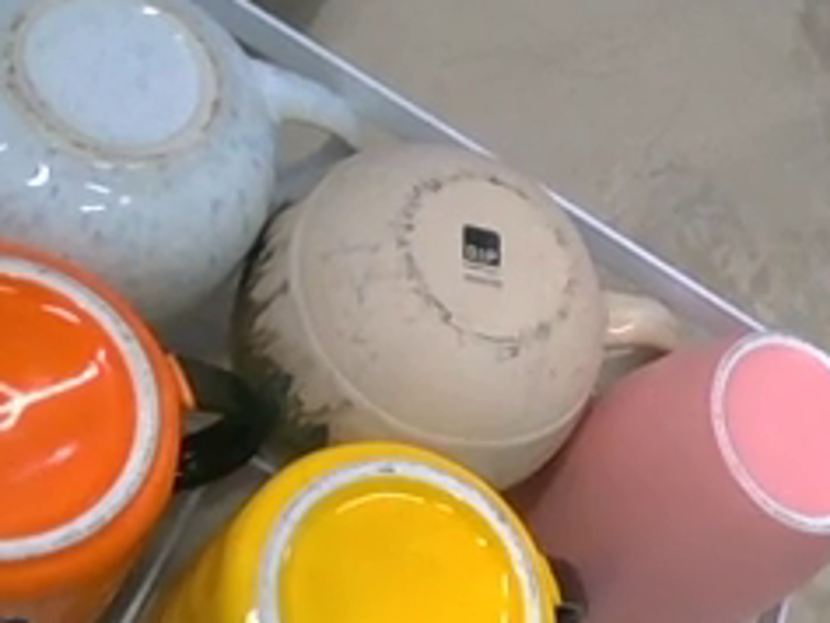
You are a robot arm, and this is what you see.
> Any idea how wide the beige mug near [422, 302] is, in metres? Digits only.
0.095
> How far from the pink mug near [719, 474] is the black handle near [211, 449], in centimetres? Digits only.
13.9
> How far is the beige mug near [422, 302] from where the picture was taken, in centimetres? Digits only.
33.8
